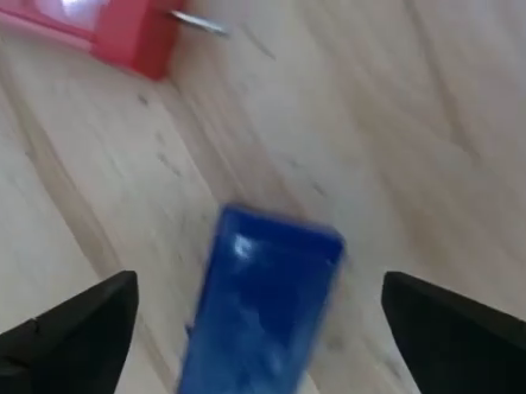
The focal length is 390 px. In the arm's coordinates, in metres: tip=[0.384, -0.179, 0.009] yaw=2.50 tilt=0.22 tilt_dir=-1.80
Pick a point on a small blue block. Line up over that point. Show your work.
Small blue block: at (259, 315)
Spot straight below the gripper: (259, 284)
Offset right in the image: about 0.000 m
Offset up in the image: about -0.010 m
Image right, in the arm's axes = (cos(yaw), sin(yaw)) = (cos(2.50), sin(2.50)) = (-0.801, 0.598)
Image up, in the arm's axes = (-sin(yaw), cos(yaw)) = (-0.598, -0.801)
Move = offset right * image right + offset up * image up = 0.000 * (-0.801, 0.598) + (-0.010) * (-0.598, -0.801) = (0.006, 0.008) m
New position = tip + move = (0.384, -0.179) + (0.006, 0.008) = (0.390, -0.171) m
Distance to move = sqrt(0.006^2 + 0.008^2) = 0.010 m
Lined up before moving (within 0.02 m)? 0.010 < 0.02, so yes
